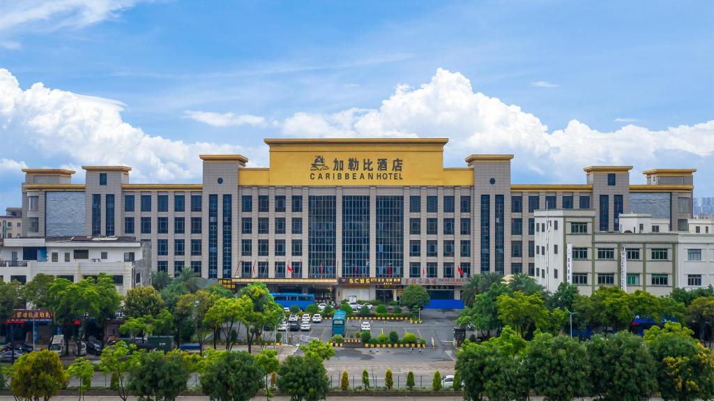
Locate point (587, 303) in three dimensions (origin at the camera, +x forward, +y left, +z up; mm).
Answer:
(69875, -23773, -10574)

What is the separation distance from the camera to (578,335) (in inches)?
2891

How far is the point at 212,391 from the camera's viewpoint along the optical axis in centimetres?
4334

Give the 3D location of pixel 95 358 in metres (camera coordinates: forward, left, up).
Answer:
(69.06, 26.63, -16.07)

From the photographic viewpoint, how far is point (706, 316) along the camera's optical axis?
70312mm

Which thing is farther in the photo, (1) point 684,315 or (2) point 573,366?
(1) point 684,315

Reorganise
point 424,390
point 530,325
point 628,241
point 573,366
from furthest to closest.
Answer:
point 628,241
point 530,325
point 424,390
point 573,366

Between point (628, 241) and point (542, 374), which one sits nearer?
point (542, 374)

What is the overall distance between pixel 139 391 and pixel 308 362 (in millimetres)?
11133

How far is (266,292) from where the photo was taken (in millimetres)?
75125

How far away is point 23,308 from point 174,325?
56.2ft

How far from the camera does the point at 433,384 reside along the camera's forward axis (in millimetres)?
54594

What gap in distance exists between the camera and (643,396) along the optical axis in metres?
43.1

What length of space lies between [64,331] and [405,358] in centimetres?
3501

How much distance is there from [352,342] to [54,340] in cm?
3169

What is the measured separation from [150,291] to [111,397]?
18.7 meters

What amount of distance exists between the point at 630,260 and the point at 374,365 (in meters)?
34.8

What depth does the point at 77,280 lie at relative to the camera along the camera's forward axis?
78625mm

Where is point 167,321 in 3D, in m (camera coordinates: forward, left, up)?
(68.06, 19.02, -12.19)

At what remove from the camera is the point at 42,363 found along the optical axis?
45.3 m

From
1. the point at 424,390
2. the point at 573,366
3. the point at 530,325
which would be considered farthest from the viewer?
the point at 530,325

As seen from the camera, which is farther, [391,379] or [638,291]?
[638,291]

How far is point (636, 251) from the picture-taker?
79500 millimetres
